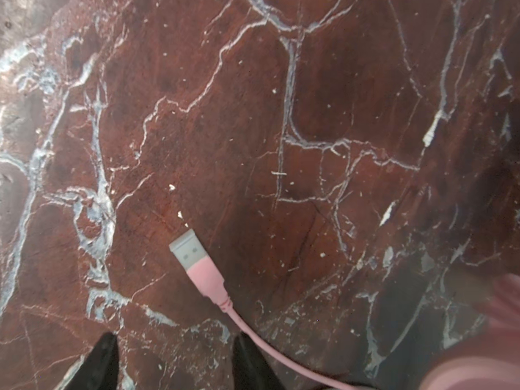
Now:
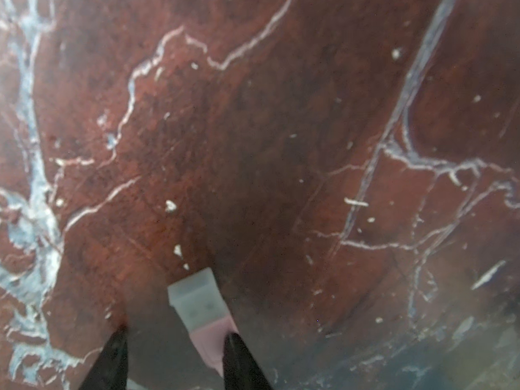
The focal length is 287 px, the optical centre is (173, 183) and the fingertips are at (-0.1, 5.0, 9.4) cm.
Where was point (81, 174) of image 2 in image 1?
[123, 175]
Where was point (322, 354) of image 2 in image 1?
[290, 286]
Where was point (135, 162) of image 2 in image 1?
[150, 165]
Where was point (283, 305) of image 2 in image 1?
[252, 247]
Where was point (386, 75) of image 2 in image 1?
[273, 102]
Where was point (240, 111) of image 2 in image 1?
[200, 131]
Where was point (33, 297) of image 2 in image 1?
[100, 254]
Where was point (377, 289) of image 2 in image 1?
[312, 231]
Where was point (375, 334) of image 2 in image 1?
[324, 266]
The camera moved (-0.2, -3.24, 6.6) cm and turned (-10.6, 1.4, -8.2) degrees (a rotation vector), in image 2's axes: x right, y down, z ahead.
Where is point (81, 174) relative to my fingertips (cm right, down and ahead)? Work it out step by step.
In image 1: (123, 175)
Lens distortion: small
Without the rotation = (123, 175) rotated by (10.6, -1.4, 8.2) degrees = (120, 113)
Shift in y = 113 − 174 = -61 px
Pixels from centre = 113 − 183 = -70 px
Depth = (focal length × move down − pixels from centre × move ahead) / shift = (287 × (-3.24) − (-70) × 6.6) / (-61) = (-929.88 − (-462)) / (-61) = -467.88 / (-61) = 7.7 cm
Right of the camera = (x − centre x) × depth / focal length = (81 − 173) × 7.7 / 287 = -2.5 cm
Down from the camera = (y − centre y) × depth / focal length = (174 − 183) × 7.7 / 287 = -0.2 cm
From the fingertips = (right, down, depth) − fingertips = (-2.5, -0.2, 7.7) − (-0.1, 5.0, 9.4) = (-2.4, -5.2, -1.7) cm
Between the fingers? no
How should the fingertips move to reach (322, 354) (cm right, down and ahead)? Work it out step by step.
In image 1: (290, 286)
Lens distortion: small
Without the rotation = (290, 286) rotated by (10.6, -1.4, 8.2) degrees = (265, 243)
Shift in y = 243 − 354 = -111 px
Pixels from centre = 243 − 183 = 60 px
Depth = (focal length × move down − pixels from centre × move ahead) / shift = (287 × (-3.24) − 60 × 6.6) / (-111) = (-929.88 − 396) / (-111) = -1325.88 / (-111) = 11.9 cm
Right of the camera ≈ 6.2 cm
Down from the camera ≈ 6.6 cm
From the fingertips = (right, down, depth) − fingertips = (6.2, 6.6, 11.9) − (-0.1, 5.0, 9.4) = (6.3, 1.6, 2.5) cm
Between the fingers? no
